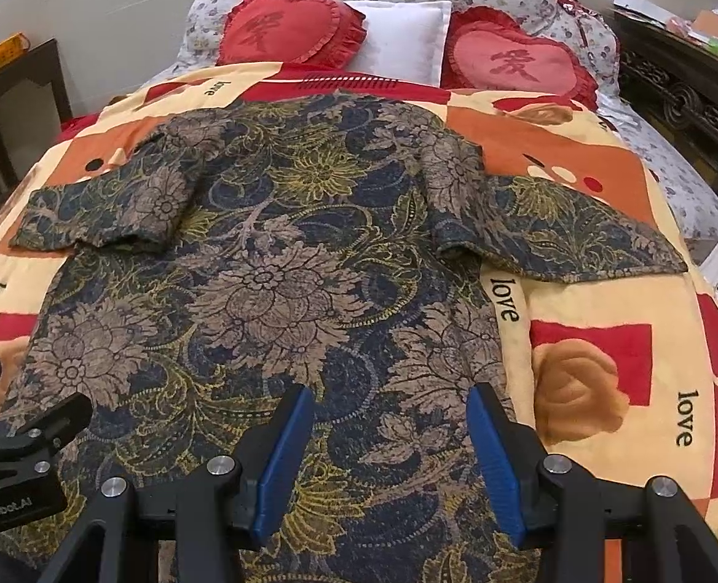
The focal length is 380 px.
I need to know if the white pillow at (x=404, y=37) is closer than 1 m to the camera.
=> yes
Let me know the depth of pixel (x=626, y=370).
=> I'd estimate 0.276 m.
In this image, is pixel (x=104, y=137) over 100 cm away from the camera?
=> no
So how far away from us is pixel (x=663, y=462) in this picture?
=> Looks like 0.216 m.
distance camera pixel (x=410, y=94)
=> I'd say 0.489 m.
